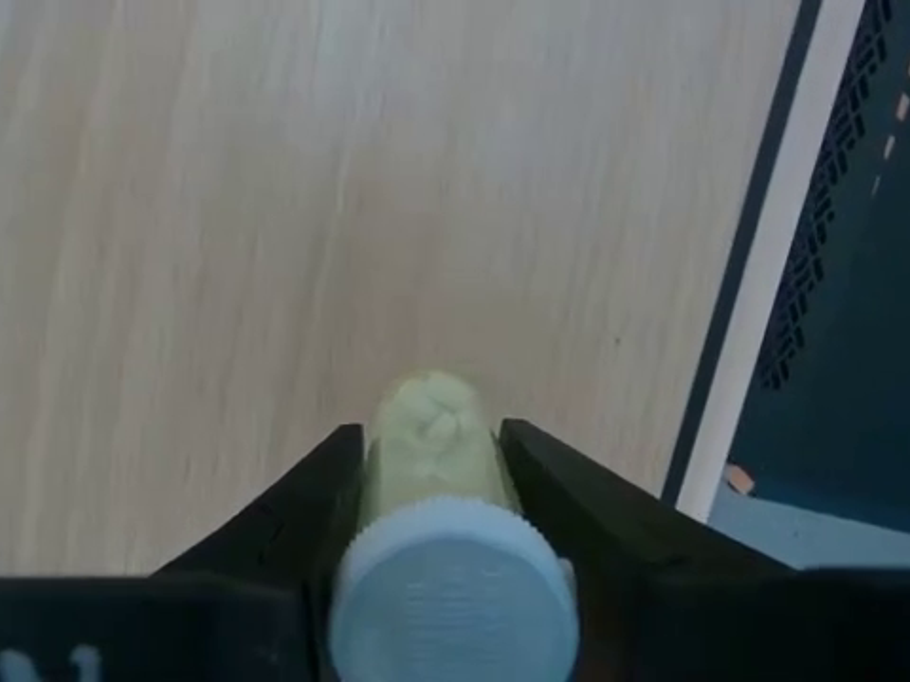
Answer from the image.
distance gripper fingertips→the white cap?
It's 49 mm.

